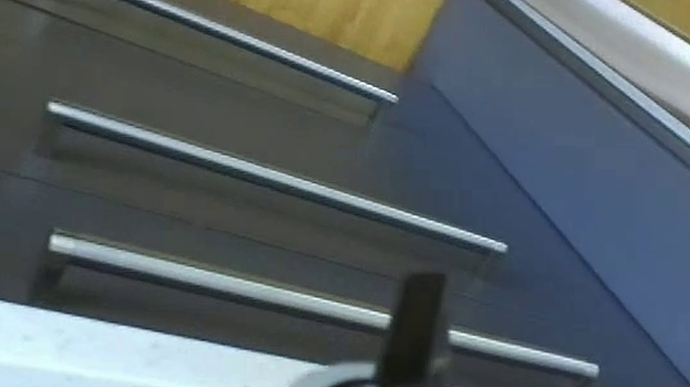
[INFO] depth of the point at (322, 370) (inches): 18
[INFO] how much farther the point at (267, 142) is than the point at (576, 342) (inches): 5
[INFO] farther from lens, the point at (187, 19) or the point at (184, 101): point at (187, 19)
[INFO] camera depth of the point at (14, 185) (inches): 22
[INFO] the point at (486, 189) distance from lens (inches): 37
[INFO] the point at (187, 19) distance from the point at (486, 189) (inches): 13
